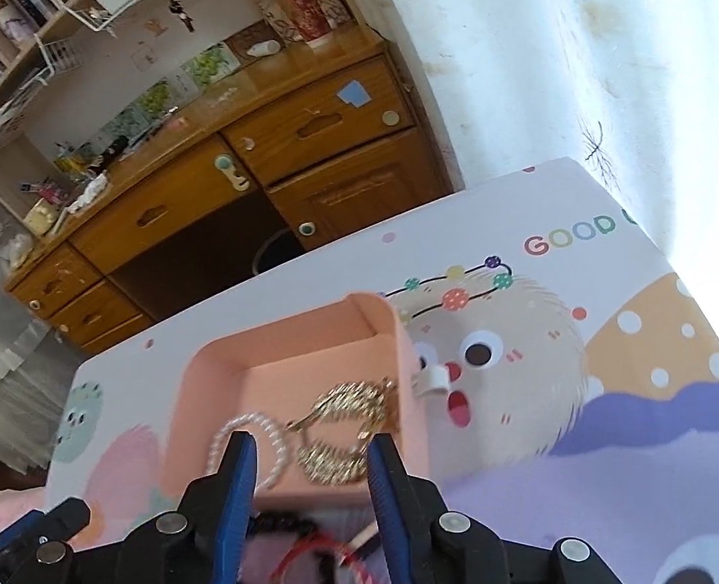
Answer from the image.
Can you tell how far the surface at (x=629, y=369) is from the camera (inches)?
Approx. 8.4 inches.
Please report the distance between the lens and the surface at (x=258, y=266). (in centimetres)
Approx. 124.3 centimetres.
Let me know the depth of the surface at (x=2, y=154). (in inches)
Approx. 36.7 inches.
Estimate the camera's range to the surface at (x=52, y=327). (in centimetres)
Approx. 109.5 centimetres.
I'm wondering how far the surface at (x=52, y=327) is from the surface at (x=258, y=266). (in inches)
Approx. 29.6 inches.
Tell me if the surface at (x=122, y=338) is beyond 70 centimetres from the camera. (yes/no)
Yes.
